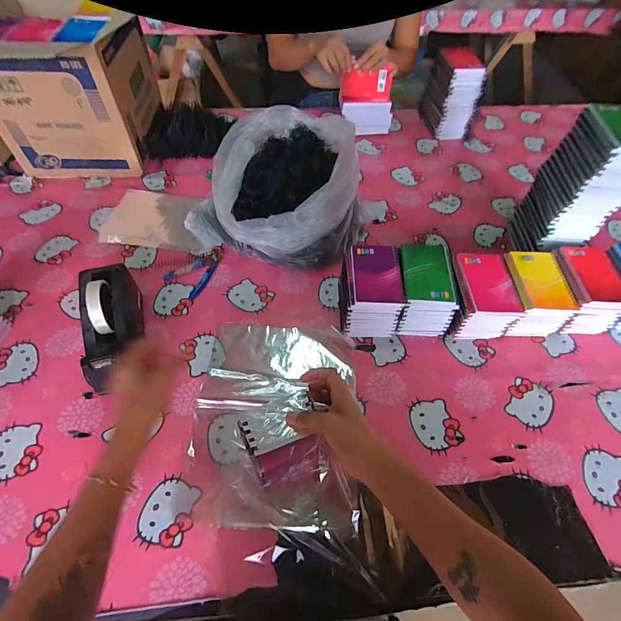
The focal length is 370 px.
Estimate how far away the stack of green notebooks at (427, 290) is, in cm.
67.6
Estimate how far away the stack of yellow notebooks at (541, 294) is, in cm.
67.3
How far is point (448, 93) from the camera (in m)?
0.969
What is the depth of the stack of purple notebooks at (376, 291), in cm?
66.2
